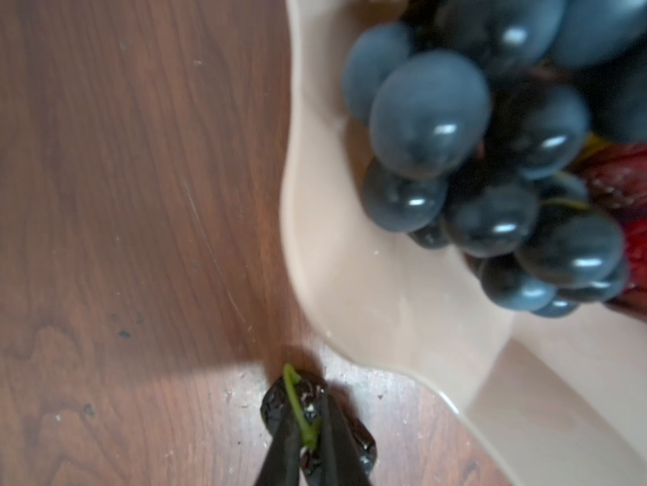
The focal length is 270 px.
Query: How far are the spot at pixel column 362, row 456 and the spot at pixel column 250, row 240 from each other? Measure in cm.
Result: 9.6 centimetres.
Query: Please give distance of the spot at pixel column 204, row 404 from the spot at pixel column 1, row 252. Measure in cm.
Result: 9.6 centimetres.
Query: distance the spot at pixel column 597, row 379 and the spot at pixel column 259, row 414
Measure in cm.
Result: 13.0 centimetres.
Query: Find the distance between the spot at pixel column 1, row 252 and the camera. Measure in cm.
Result: 9.8 centimetres.
Query: The spot at pixel column 204, row 404 is how far from the camera? Measure in cm.
Result: 11.5 centimetres.
Query: Say the depth of the spot at pixel column 250, row 240. Measure in cm.
Result: 11.3 centimetres.
